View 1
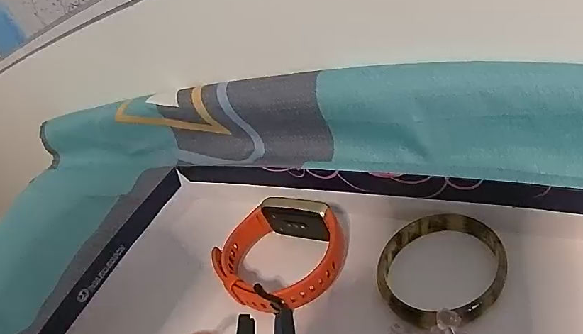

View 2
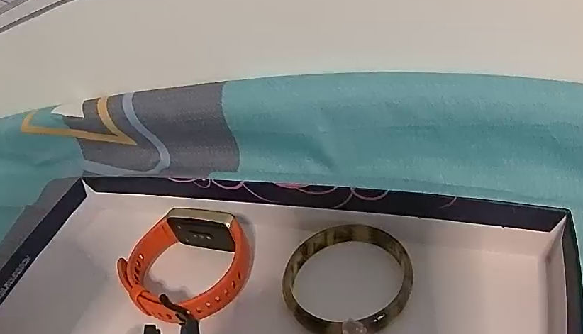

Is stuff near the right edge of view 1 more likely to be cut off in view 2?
no
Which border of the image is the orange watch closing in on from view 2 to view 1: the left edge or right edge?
right edge
